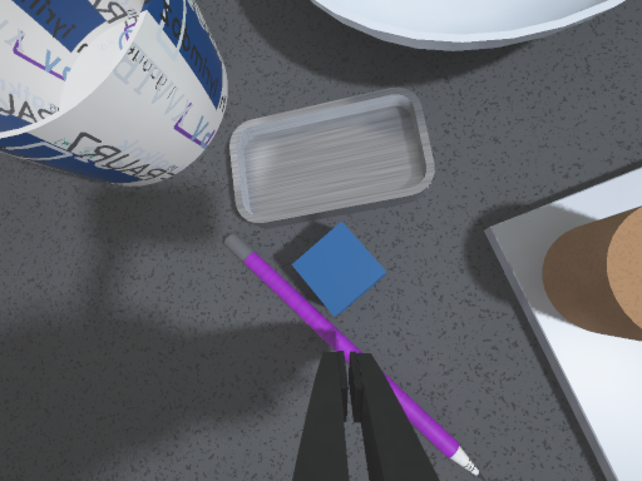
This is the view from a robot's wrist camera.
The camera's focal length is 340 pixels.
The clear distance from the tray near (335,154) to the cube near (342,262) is 0.9 cm.
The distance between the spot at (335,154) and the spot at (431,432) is 12.7 cm.
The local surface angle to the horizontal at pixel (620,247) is 0 degrees.
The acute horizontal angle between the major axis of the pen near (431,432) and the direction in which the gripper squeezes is 40 degrees.
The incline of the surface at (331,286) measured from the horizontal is 0 degrees.
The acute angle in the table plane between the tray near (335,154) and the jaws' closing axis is 11 degrees.
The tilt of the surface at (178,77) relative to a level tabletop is 87 degrees.
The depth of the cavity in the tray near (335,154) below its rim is 1.0 cm.
